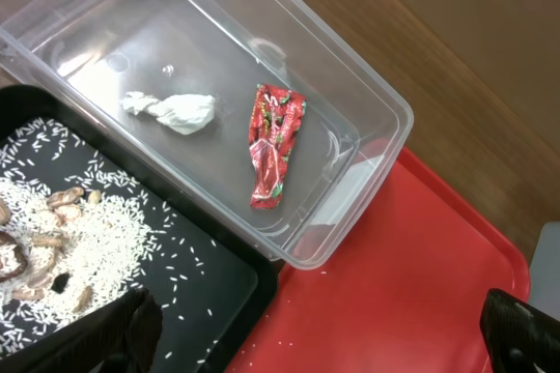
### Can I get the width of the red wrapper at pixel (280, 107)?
4.4 centimeters

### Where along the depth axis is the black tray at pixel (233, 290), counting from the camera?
31.9 centimeters

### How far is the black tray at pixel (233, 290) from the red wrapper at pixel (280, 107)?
19.3 centimeters

